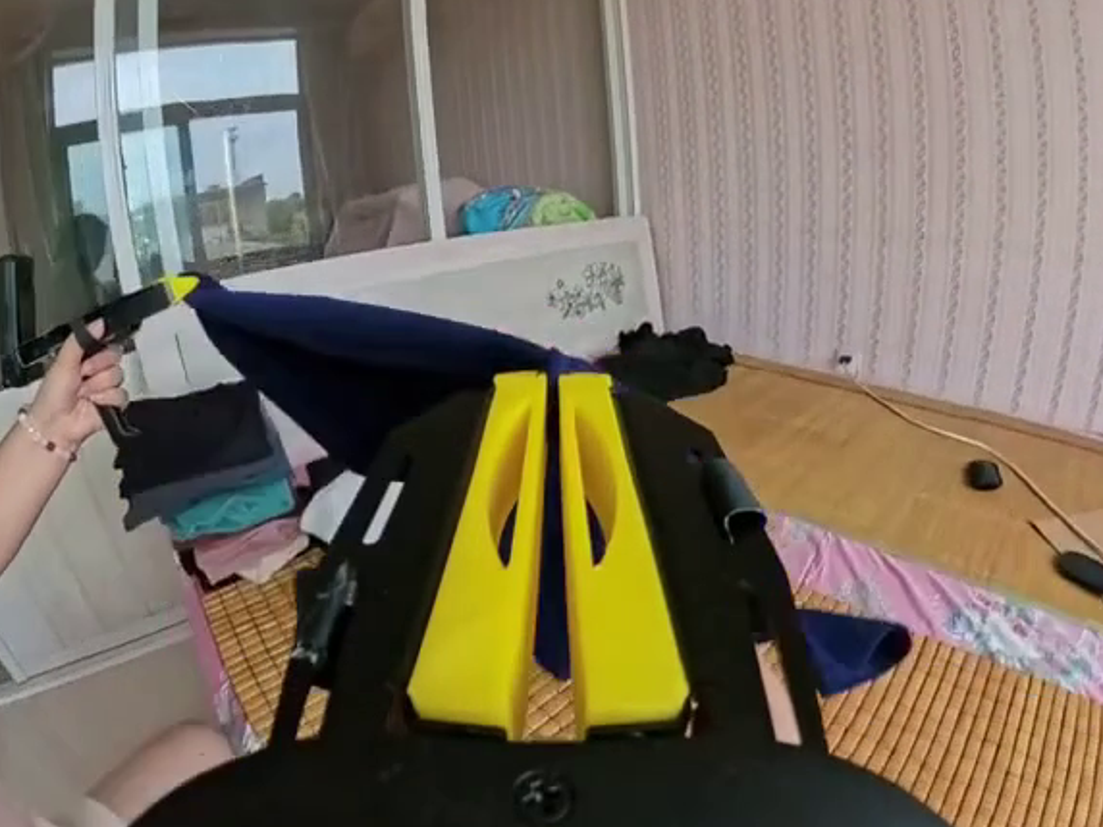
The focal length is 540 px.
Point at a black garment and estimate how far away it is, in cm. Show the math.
Position in the image: (681, 365)
Edges: (602, 358), (727, 367)
Span in pixels = √((727 - 602)² + (367 - 358)²) = 125 px
Physical span ≈ 37.6 cm
Distance from the camera = focal length × physical span / span in pixels = 540 × 37.6 / 125 = 162.4 cm
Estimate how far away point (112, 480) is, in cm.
112.6
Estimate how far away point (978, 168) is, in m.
1.096
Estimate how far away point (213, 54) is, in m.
1.127
